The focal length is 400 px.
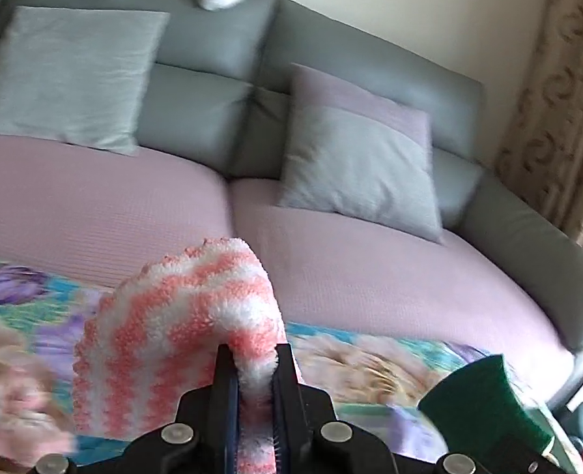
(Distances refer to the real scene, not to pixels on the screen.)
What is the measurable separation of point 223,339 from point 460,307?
644mm

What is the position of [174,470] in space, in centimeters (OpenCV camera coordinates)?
(-2.1, 4.4, 6.4)

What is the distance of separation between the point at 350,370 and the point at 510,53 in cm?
160.8

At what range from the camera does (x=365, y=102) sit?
0.935m

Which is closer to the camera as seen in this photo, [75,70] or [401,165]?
[75,70]

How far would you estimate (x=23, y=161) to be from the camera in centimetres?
56.5

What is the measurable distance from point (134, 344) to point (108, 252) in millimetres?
386

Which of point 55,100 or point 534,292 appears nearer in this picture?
point 55,100

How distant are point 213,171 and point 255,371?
877mm

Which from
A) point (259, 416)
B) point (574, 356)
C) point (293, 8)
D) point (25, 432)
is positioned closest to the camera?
point (259, 416)

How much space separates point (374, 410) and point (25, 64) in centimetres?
89.7

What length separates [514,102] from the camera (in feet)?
4.956

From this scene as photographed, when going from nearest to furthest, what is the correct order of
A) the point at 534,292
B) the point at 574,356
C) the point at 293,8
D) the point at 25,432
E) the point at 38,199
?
the point at 25,432
the point at 38,199
the point at 574,356
the point at 534,292
the point at 293,8

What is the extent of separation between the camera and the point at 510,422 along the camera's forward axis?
8.41 inches

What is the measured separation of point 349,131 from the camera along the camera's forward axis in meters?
0.872

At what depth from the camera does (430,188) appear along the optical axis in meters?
0.956

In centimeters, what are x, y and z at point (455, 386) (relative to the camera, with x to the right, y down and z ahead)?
(12.1, 10.6, 25.9)

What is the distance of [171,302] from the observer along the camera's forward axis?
0.399 feet

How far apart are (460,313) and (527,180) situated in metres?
1.116

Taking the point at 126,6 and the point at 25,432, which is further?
the point at 126,6

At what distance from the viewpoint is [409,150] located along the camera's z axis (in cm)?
93.6

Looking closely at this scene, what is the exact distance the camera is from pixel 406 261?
0.749 m

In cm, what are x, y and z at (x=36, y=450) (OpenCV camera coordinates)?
(-15.4, 13.2, 18.3)
